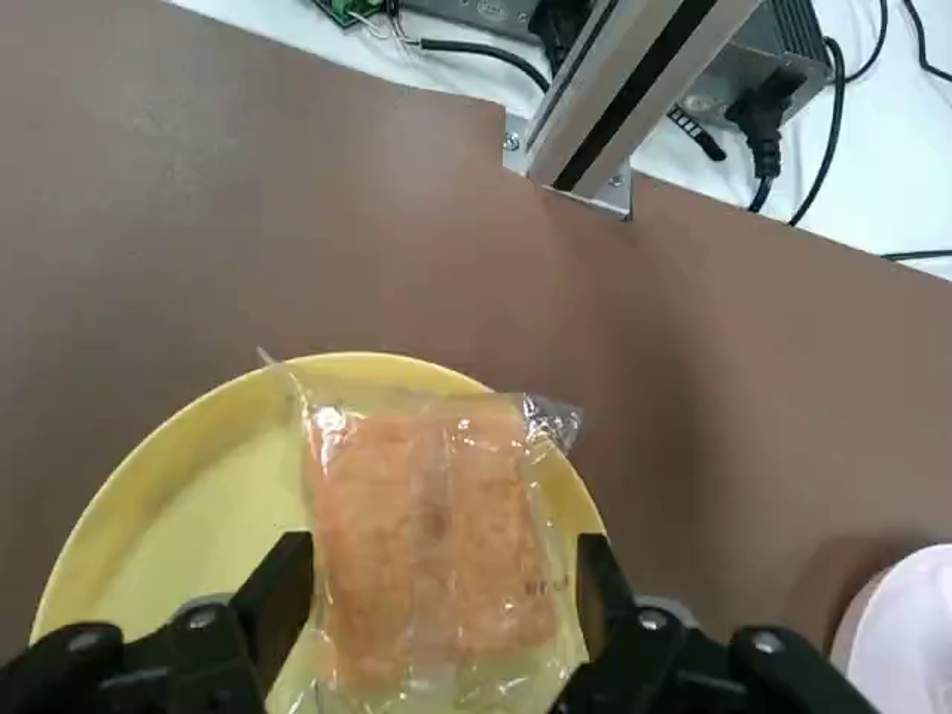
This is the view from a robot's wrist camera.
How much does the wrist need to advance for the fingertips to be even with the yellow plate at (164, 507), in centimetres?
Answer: 3.0 cm
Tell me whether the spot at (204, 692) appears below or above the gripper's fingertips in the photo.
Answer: below
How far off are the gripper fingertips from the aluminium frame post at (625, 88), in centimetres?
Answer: 19.1 cm
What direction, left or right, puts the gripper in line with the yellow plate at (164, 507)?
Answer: left
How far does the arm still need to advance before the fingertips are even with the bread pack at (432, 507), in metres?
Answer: 0.018 m
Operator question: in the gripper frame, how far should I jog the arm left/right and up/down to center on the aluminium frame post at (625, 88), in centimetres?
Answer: right by 6.6 cm, then up by 15.1 cm
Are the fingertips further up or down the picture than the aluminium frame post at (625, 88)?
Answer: down
